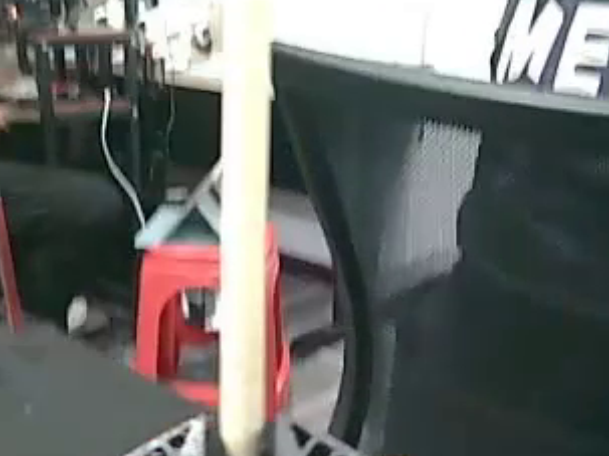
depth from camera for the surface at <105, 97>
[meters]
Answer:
1.925
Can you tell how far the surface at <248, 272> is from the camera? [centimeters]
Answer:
13.8
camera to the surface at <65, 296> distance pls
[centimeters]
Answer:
184.1
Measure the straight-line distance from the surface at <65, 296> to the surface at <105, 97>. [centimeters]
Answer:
42.5
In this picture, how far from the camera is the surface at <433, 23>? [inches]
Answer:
82.7
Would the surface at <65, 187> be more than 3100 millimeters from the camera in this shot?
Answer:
Nope.
